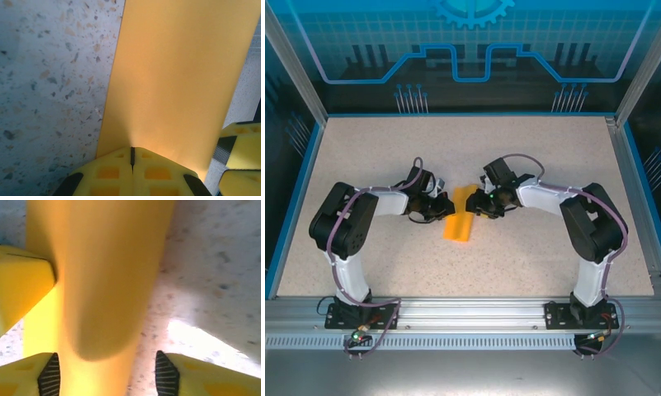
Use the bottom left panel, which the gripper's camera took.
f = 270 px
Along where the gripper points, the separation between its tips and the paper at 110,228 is 0.022 m.
